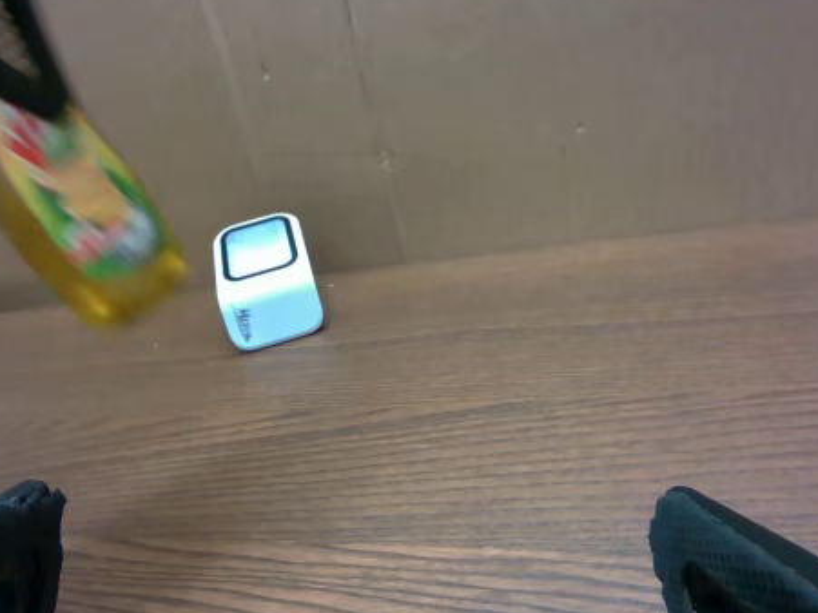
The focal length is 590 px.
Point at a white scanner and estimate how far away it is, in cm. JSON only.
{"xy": [267, 285], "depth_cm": 53.3}
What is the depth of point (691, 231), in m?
0.57
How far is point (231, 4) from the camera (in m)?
0.57
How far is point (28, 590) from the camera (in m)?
0.09
